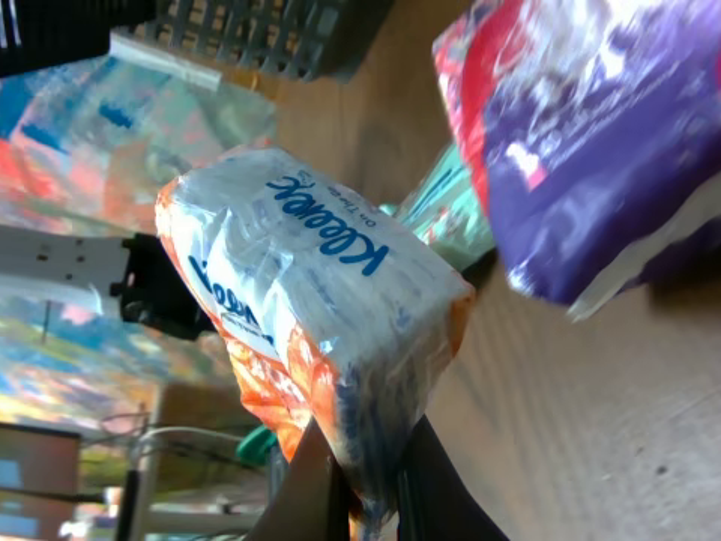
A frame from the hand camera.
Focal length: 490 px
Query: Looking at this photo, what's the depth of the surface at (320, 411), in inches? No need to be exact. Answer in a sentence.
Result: Seen from the camera, the surface at (320, 411) lies at a depth of 3 inches.
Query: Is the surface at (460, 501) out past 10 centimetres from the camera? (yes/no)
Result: No.
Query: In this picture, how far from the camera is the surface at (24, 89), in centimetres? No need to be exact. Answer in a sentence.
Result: The surface at (24, 89) sits 89 centimetres from the camera.
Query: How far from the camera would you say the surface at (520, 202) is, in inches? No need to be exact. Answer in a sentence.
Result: Relative to the camera, the surface at (520, 202) sits at a depth of 6 inches.
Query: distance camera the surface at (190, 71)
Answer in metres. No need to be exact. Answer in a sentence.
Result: The surface at (190, 71) has a depth from the camera of 0.90 metres.
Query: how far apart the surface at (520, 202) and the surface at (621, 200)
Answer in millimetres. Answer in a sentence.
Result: From the surface at (520, 202) to the surface at (621, 200) it is 29 millimetres.
